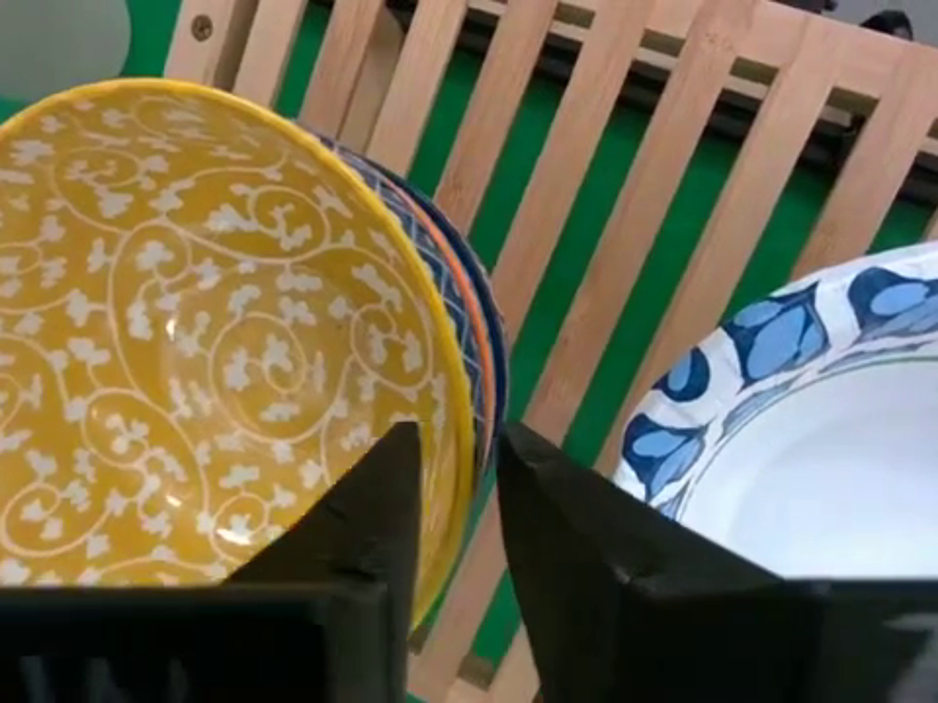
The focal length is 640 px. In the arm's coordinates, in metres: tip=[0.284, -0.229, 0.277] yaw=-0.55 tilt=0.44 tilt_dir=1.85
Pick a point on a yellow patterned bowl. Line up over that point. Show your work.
Yellow patterned bowl: pixel (180, 352)
Spot straight below the gripper: (474, 463)
Error right in the picture ≈ -0.086 m
Error up in the picture ≈ 0.015 m
Picture right, in the arm's axes = (cos(yaw), sin(yaw)) = (cos(-0.55), sin(-0.55)) = (0.853, -0.523)
Picture up, in the arm's axes = (-sin(yaw), cos(yaw)) = (0.523, 0.853)
Move = error right × picture right + error up × picture up = -0.086 × (0.853, -0.523) + 0.015 × (0.523, 0.853) = (-0.066, 0.058) m
Target = tip + move = (0.284, -0.229) + (-0.066, 0.058) = (0.218, -0.171) m
Length of the move = √((-0.066)² + 0.058²) = 0.088 m
Lined up to begin with (within 0.02 m)? 0.088 ≥ 0.02, so no
